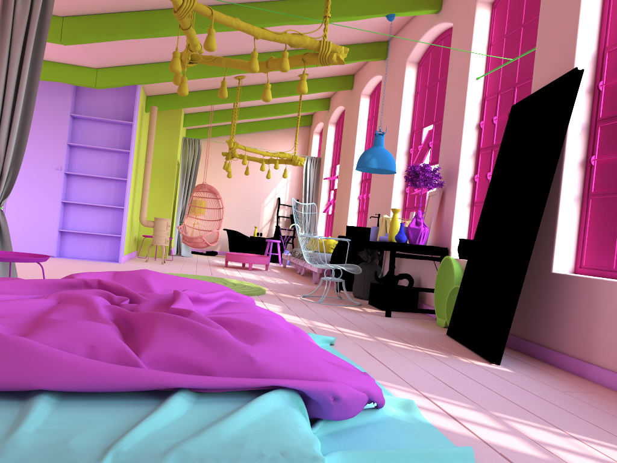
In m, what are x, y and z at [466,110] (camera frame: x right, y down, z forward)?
(1.76, -1.41, 5.95)

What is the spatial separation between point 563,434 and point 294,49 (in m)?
7.32

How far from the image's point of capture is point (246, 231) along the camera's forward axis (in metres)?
14.7

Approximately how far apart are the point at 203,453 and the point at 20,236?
27.3ft

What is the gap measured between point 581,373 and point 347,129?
310 inches

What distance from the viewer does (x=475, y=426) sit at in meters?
2.45

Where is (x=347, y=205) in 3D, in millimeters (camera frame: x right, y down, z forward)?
(752, -615, 10345)

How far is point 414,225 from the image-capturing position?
239 inches

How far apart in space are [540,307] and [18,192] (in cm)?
782

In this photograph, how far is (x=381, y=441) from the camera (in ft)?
7.02

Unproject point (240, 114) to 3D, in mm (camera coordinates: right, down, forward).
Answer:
(-1585, -2845, 12384)

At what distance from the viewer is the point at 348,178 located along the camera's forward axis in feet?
34.3

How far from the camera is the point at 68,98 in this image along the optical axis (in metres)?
8.61

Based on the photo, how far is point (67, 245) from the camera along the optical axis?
890 centimetres

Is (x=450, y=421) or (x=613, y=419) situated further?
(x=613, y=419)

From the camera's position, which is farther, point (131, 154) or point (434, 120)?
point (131, 154)

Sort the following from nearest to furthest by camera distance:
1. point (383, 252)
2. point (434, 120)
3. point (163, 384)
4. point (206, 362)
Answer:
1. point (163, 384)
2. point (206, 362)
3. point (434, 120)
4. point (383, 252)

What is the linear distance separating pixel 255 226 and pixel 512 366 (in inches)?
406

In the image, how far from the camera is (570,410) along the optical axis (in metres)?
2.88

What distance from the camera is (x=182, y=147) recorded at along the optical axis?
1246 centimetres

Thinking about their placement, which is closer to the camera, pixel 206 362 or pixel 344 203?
pixel 206 362

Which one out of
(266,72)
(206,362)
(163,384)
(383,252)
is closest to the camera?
(163,384)

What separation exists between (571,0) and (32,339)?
4.58 meters
